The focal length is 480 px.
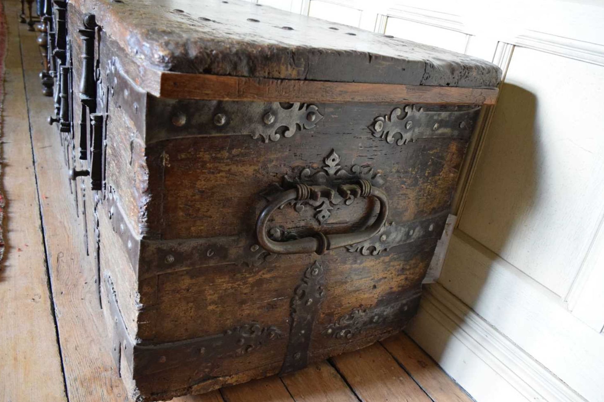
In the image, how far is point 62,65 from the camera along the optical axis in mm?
1587

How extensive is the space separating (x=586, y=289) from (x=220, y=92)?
74 cm

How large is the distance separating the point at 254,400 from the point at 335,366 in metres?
0.22

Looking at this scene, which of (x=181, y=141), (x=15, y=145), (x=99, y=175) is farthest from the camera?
(x=15, y=145)

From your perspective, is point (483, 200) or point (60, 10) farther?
point (60, 10)

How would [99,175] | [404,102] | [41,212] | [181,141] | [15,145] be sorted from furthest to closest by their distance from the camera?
[15,145] → [41,212] → [99,175] → [404,102] → [181,141]

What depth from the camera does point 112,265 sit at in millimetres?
976

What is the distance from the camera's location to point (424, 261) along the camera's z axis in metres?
1.14

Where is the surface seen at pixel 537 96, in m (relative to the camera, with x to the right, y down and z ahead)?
(0.47, -0.21, 0.95)

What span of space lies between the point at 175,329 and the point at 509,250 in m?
0.71

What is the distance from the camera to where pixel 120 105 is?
0.81 metres

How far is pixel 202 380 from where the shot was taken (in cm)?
93

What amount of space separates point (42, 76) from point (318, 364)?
5.72ft

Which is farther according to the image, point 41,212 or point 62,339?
point 41,212

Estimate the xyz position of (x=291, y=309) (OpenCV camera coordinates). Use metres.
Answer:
(-0.02, 0.22, 0.97)

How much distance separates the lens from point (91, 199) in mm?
1218

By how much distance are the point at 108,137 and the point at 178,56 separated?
0.40 metres

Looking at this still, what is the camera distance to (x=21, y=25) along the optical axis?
197 inches

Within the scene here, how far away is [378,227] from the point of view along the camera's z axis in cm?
94

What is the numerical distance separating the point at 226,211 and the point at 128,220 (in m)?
0.16

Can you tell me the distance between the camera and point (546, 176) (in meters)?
0.95

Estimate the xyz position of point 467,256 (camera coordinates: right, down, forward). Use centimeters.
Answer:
(39, 13, 113)

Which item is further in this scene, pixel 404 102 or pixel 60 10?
pixel 60 10
